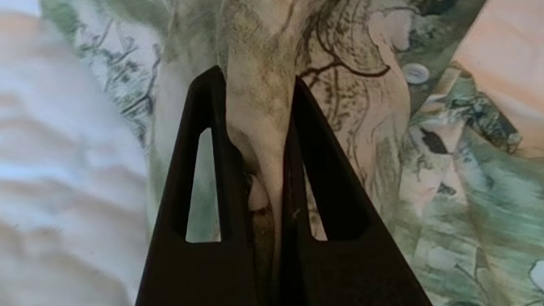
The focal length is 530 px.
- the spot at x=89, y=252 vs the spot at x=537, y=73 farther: the spot at x=537, y=73
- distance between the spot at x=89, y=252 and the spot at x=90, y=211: 2 centimetres
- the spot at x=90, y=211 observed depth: 30 centimetres
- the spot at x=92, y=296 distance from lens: 29 centimetres
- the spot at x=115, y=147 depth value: 31 centimetres
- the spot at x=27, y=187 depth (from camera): 29 centimetres
